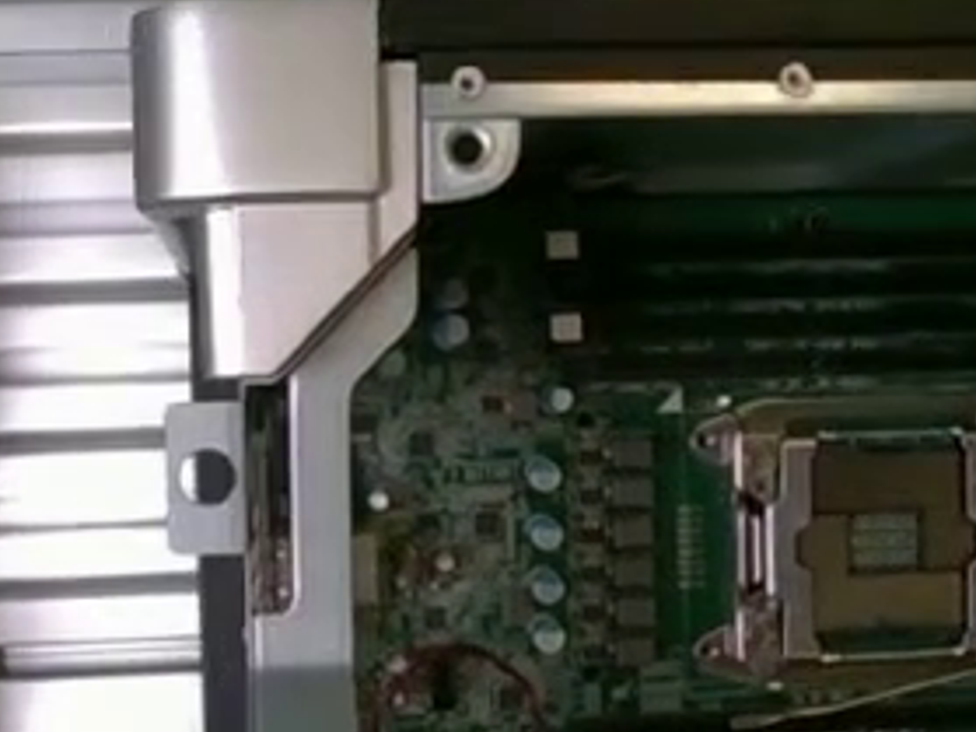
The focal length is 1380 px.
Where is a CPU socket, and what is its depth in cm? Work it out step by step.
Location: (890, 513)
Edge pixels: (872, 400), (876, 677)
Size in pixels = √((876 - 872)² + (677 - 400)²) = 277 px
Physical size ≈ 7.4 cm
Distance = focal length · physical size / size in pixels = 1380 · 7.4 / 277 = 36.9 cm
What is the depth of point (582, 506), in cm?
36.2
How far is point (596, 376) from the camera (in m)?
0.360
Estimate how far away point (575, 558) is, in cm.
36.3
